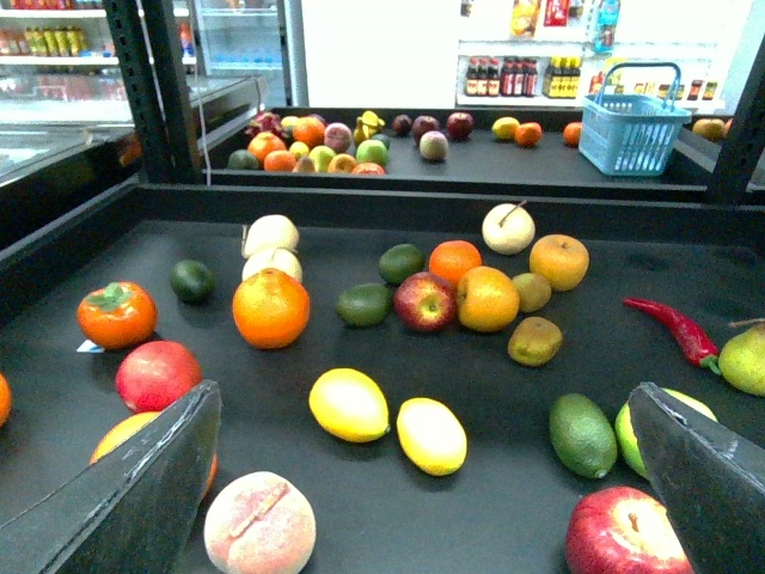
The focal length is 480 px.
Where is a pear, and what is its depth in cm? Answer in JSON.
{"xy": [742, 355], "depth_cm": 54.9}
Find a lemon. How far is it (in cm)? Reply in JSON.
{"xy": [347, 401], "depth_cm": 48.6}
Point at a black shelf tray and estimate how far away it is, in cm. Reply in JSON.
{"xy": [495, 517], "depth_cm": 42.1}
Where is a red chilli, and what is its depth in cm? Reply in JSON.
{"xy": [697, 346], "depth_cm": 60.5}
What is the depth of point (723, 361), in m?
0.567
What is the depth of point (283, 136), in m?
1.416
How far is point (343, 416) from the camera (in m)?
0.479
